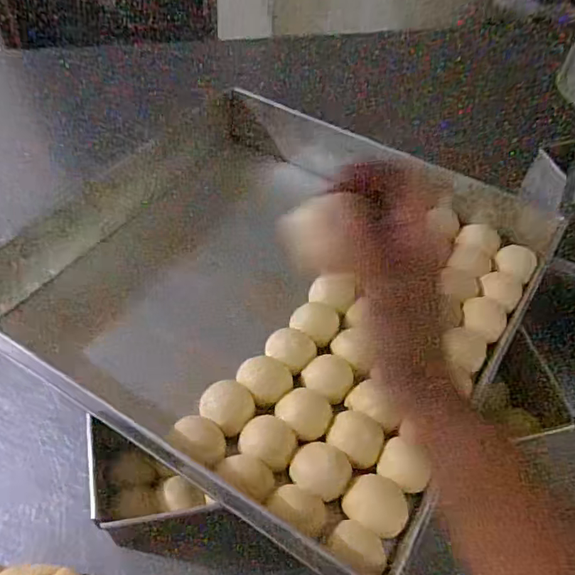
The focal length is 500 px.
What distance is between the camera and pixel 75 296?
1.660ft

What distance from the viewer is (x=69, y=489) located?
1.354 ft

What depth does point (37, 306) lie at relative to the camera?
0.481 meters

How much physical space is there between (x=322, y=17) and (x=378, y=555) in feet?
4.229

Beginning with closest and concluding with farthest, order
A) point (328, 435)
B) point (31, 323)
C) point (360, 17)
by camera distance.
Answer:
point (328, 435) → point (31, 323) → point (360, 17)

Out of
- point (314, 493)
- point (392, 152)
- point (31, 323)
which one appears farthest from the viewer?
point (392, 152)

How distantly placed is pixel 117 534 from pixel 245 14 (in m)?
1.231

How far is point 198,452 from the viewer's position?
0.361 m

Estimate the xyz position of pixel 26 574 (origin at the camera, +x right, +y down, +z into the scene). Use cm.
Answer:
(-19.7, 21.6, 34.6)

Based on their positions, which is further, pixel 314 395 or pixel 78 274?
pixel 78 274

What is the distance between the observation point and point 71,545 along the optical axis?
37.7 cm

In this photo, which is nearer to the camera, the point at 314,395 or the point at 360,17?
the point at 314,395

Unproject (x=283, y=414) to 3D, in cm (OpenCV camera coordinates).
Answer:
(-0.3, 10.4, 39.3)

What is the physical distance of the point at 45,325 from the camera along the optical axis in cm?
48.1

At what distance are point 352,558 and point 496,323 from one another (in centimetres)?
25.8

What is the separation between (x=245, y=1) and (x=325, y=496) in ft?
4.151

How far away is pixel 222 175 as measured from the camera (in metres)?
0.638

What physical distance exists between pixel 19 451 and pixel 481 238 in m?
0.498

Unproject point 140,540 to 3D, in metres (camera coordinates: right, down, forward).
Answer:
(-0.118, 0.203, 0.375)

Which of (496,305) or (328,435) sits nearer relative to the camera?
(328,435)

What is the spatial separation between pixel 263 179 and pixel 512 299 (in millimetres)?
314

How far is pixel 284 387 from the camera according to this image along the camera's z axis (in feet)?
1.358

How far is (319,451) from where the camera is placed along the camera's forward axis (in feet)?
1.212
